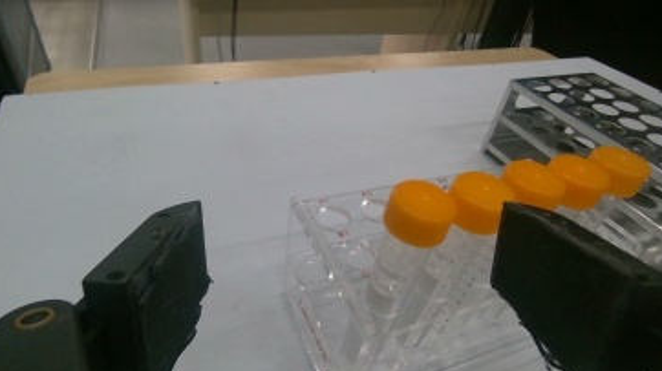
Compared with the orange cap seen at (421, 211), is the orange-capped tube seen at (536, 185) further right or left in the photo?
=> Right.
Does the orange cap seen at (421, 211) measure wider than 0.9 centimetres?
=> Yes.
